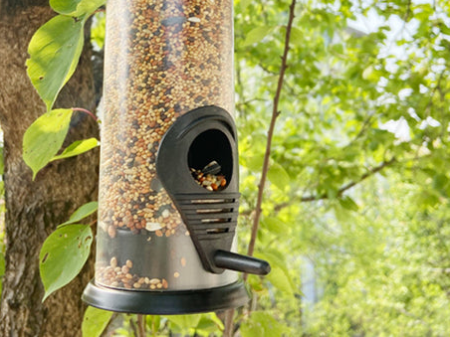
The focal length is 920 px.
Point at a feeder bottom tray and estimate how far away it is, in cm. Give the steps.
Pixel: (165, 299)
Endpoints: (84, 299), (247, 299)
Apparent size = 247 - 84 = 163 px
True size ~ 8.2 cm
Distance from the camera = focal length * true size / apparent size = 920 * 8.2 / 163 = 46.3 cm
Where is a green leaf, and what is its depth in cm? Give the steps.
Pixel: (55, 55)
Endpoints: (41, 98), (68, 17)
Apparent size = sqrt((68 - 41)**2 + (98 - 17)**2) = 85 px
True size ~ 4.4 cm
Distance from the camera = focal length * true size / apparent size = 920 * 4.4 / 85 = 47.6 cm
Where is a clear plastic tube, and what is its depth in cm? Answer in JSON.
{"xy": [161, 58], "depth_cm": 49.7}
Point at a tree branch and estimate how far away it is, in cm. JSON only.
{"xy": [274, 109], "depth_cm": 62.5}
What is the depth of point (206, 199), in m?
0.48
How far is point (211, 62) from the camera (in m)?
0.51
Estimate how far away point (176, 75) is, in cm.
49.6
